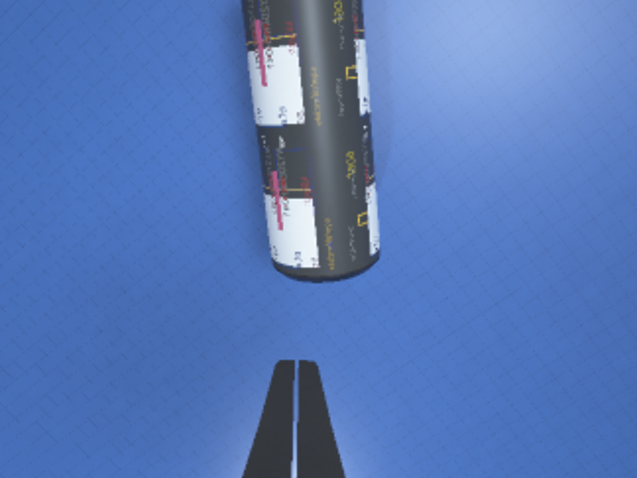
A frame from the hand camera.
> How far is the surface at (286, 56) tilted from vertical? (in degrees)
73
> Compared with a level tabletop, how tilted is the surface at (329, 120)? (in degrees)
17
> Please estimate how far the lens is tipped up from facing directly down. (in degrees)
18
